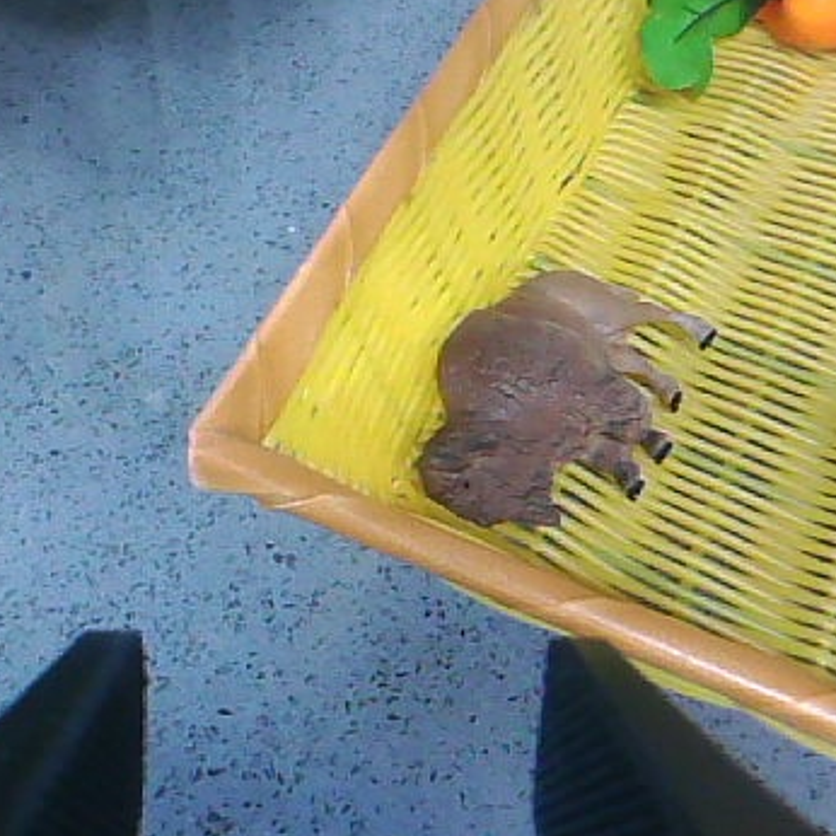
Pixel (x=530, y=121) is 44mm above the countertop.
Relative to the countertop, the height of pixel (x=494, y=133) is 54mm.
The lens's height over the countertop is 278mm.
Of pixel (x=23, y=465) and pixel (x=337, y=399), pixel (x=23, y=465) is lower.
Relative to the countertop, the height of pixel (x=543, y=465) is 33mm.
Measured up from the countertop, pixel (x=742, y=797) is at 193mm.
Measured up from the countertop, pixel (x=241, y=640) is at 0mm.
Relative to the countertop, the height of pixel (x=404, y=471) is 27mm.
